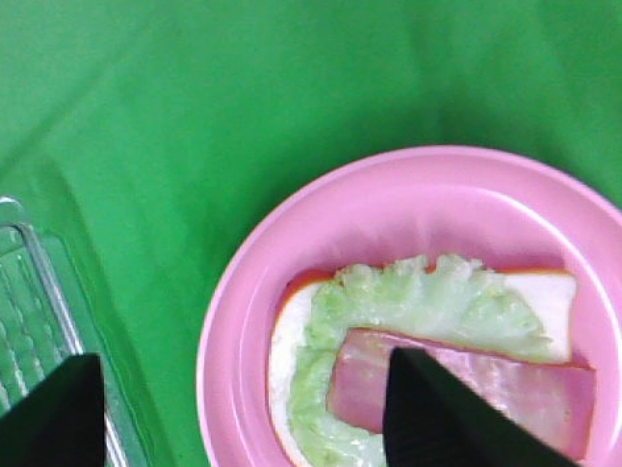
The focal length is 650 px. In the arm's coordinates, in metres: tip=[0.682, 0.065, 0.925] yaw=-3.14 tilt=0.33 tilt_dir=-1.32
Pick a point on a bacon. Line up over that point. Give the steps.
Bacon: at (550, 399)
Spot straight below the gripper: (265, 279)
Error right in the image ≈ 0.120 m
Error up in the image ≈ -0.043 m
Image right, in the arm's axes = (cos(yaw), sin(yaw)) = (cos(-3.14), sin(-3.14)) = (-1.000, -0.002)
Image up, in the arm's axes = (-sin(yaw), cos(yaw)) = (0.002, -1.000)
Move = error right · image right + error up · image up = 0.120 · (-1.000, -0.002) + (-0.043) · (0.002, -1.000) = (-0.120, 0.043) m
Target = tip + move = (0.682, 0.065) + (-0.120, 0.043) = (0.562, 0.108) m
Length of the move = √((-0.120)² + 0.043²) = 0.127 m
Lined up before the move (within 0.02 m)? 0.127 ≥ 0.02, so no
